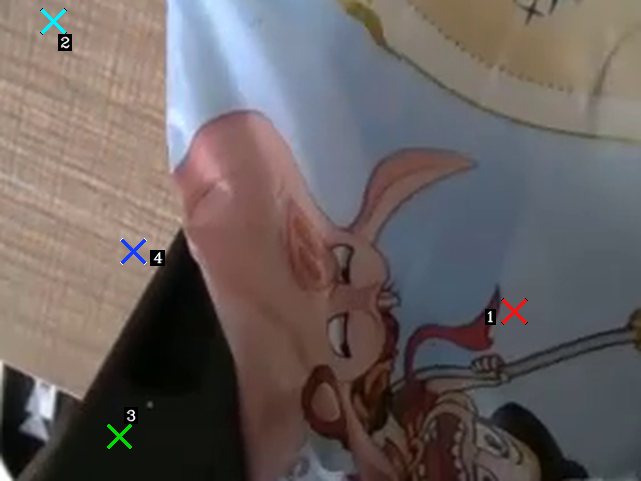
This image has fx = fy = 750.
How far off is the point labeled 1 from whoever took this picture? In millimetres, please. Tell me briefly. About 75 millimetres.
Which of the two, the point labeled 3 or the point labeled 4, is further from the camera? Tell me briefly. The point labeled 4 is further away.
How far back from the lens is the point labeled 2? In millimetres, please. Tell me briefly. Roughly 187 millimetres.
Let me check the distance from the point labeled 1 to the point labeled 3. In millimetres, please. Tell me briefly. Straight line: 43 millimetres.
